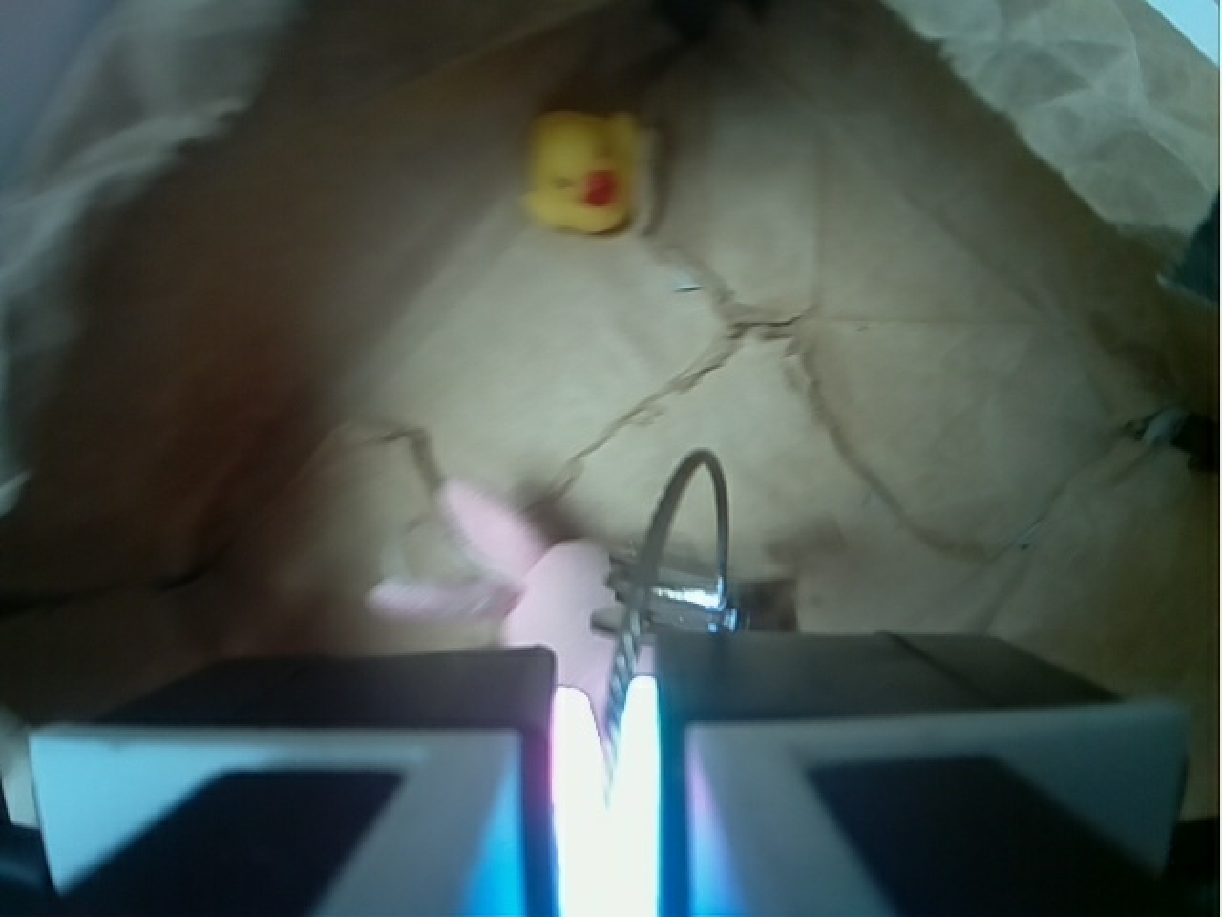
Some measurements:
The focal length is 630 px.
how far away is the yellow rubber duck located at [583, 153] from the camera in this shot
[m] 0.158
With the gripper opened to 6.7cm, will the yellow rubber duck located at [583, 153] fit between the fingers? yes
